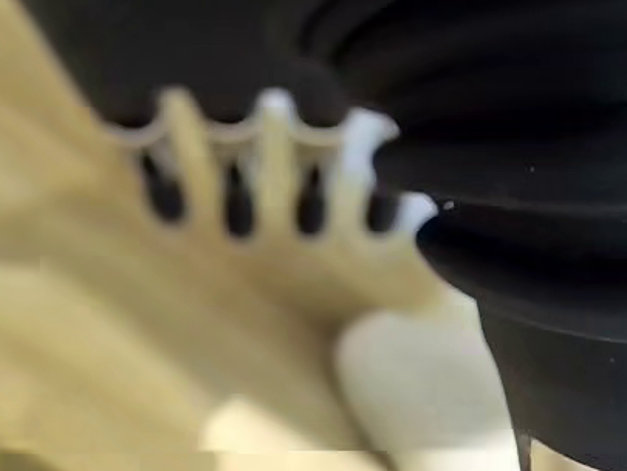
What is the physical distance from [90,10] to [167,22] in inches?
0.49

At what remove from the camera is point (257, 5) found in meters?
0.078

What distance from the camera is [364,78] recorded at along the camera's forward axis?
74 mm

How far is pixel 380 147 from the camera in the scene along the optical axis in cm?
8.2

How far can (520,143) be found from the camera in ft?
0.203

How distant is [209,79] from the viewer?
9.5cm

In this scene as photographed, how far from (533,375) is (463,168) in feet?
0.140

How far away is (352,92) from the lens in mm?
78

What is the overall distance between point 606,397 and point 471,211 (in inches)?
1.48

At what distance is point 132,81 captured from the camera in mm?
98

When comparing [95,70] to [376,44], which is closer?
[376,44]

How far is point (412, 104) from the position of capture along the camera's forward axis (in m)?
0.072

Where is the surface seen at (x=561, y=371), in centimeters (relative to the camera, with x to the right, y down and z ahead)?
(4.2, 2.3, 8.0)

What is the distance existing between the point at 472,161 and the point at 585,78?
1.5 cm

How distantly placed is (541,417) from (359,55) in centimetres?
7.0

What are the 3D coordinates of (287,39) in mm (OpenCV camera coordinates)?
(-4, -29, 78)

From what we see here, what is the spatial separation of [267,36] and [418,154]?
32 millimetres

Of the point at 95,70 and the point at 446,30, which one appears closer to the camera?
the point at 446,30

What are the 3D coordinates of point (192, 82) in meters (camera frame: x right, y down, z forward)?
(-0.023, -0.028, 0.096)

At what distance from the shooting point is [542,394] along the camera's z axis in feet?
0.280
